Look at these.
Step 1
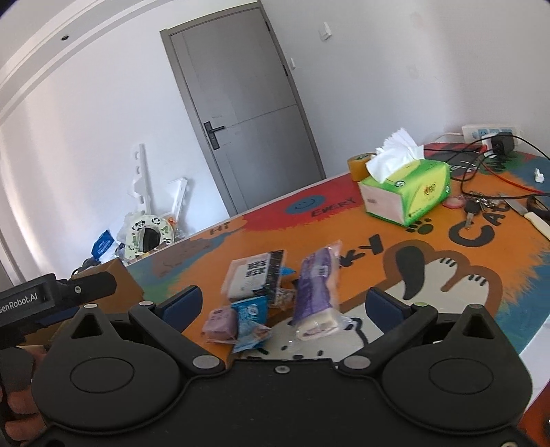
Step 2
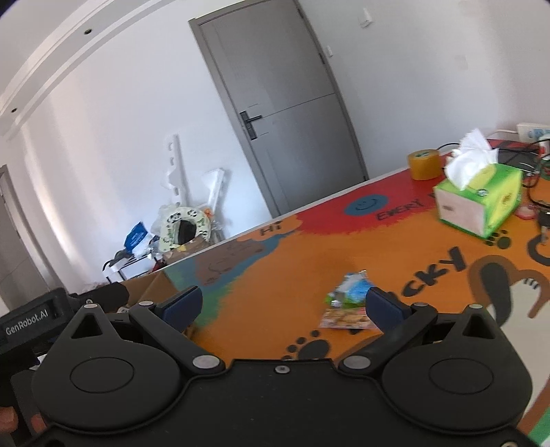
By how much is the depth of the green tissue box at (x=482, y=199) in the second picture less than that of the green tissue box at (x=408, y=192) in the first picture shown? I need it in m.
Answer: 0.074 m
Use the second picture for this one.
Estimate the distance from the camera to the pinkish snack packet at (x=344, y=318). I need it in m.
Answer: roughly 0.248 m
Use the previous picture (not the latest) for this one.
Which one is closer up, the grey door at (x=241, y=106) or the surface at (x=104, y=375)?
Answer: the surface at (x=104, y=375)
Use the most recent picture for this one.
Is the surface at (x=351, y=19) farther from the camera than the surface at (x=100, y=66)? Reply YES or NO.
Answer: NO
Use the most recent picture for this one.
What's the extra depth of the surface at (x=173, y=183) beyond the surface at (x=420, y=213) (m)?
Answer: roughly 1.407 m
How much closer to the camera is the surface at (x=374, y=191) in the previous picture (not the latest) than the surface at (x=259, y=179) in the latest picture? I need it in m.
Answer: 1.583 m
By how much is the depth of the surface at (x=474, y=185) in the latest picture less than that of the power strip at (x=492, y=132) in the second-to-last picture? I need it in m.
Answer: 0.182 m
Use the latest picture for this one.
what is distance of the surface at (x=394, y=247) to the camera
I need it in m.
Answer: roughly 0.340 m
